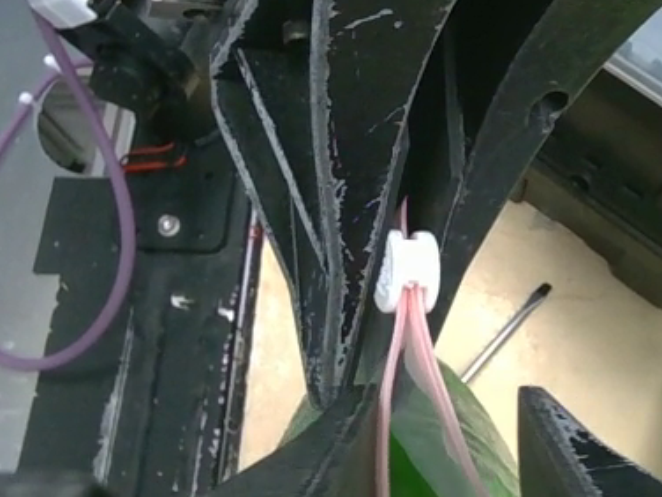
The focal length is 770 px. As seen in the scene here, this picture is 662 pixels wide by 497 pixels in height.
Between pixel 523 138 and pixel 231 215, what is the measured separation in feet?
1.265

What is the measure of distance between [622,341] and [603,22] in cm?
37.3

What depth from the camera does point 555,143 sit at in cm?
37.1

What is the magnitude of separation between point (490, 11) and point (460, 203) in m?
0.035

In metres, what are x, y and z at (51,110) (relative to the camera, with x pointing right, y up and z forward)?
(-0.184, 0.094, 0.545)

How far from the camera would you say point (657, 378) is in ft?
1.438

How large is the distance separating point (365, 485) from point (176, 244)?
0.402 m

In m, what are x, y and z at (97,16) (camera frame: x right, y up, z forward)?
(-0.113, 0.115, 0.394)

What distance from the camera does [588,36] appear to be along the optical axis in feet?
0.386

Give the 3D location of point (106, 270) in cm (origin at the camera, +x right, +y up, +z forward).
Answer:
(-13.6, -1.3, 50.3)

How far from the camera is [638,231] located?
360 millimetres

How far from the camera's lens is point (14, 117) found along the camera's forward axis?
547 millimetres

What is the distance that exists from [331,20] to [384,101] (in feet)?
0.062

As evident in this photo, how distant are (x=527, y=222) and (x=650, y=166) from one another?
158 mm

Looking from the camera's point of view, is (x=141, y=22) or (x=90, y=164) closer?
(x=141, y=22)

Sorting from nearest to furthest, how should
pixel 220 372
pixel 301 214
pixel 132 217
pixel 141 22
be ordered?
pixel 301 214, pixel 141 22, pixel 220 372, pixel 132 217

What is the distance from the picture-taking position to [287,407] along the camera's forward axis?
1.530ft

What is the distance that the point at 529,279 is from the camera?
0.471 meters

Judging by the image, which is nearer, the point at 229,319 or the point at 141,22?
the point at 141,22

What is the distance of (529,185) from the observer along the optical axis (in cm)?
45.7

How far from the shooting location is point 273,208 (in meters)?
0.172

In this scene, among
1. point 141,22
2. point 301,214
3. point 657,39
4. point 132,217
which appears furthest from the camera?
point 132,217

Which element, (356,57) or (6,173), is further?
(6,173)
